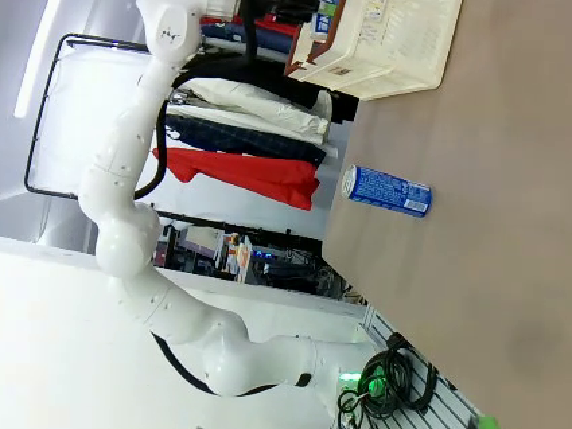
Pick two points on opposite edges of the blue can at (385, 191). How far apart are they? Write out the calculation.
True span ≈ 5.1 cm
Opposite edges: (382, 207), (390, 175)
Apparent span = √((390 - 382)² + (207 - 175)²) = 33 px
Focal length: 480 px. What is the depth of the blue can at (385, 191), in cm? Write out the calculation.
Depth = focal length · true span / apparent span = 480 · 5.1 / 33 = 74.2 cm
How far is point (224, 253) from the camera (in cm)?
365.6
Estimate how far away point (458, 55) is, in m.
0.721
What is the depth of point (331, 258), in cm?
112.2
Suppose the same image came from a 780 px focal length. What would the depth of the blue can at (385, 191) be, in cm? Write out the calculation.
Depth = focal length · true span / apparent span = 780 · 5.1 / 33 = 120.5 cm
